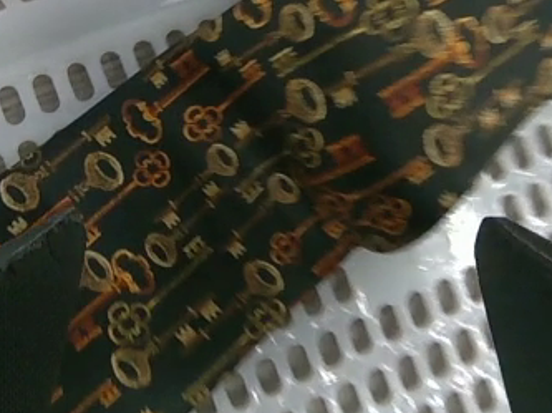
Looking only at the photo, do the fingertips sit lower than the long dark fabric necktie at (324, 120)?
yes

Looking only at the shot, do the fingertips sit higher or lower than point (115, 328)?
higher

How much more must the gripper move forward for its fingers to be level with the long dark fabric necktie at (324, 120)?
3.7 cm

